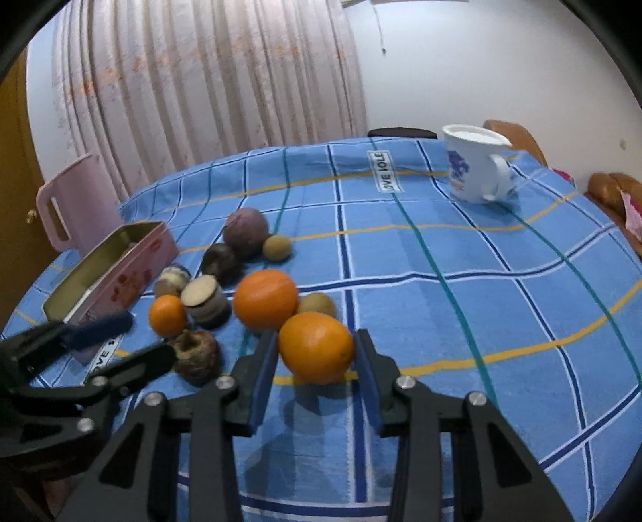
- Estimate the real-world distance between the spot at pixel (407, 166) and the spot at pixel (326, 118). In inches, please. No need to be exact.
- roughly 73 in
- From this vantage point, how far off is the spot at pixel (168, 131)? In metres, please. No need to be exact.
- roughly 0.90 m
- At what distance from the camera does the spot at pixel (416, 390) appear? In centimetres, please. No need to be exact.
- roughly 7 cm
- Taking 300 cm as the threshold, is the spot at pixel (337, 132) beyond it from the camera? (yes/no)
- no
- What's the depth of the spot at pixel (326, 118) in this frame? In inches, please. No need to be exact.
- roughly 70 in
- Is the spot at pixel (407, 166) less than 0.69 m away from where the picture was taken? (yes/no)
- yes
